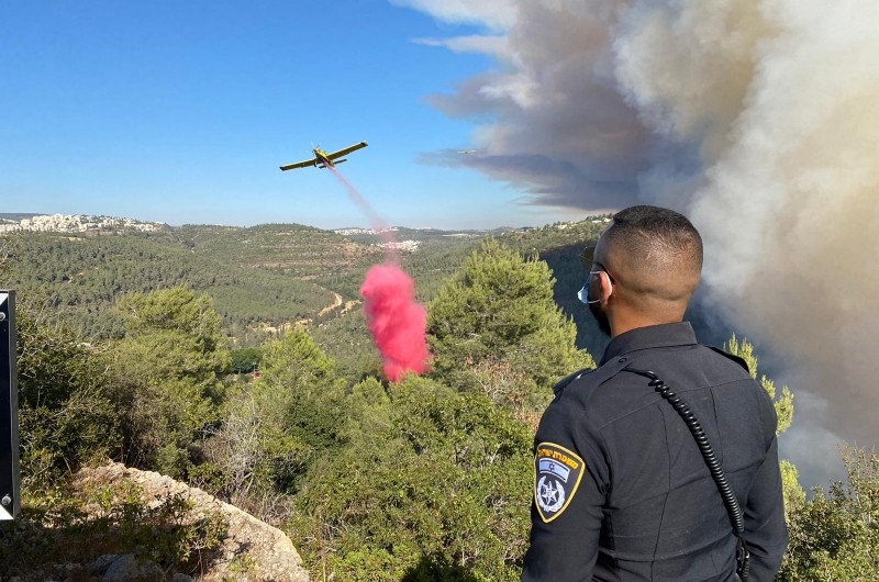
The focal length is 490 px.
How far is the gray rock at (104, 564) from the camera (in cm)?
507.4
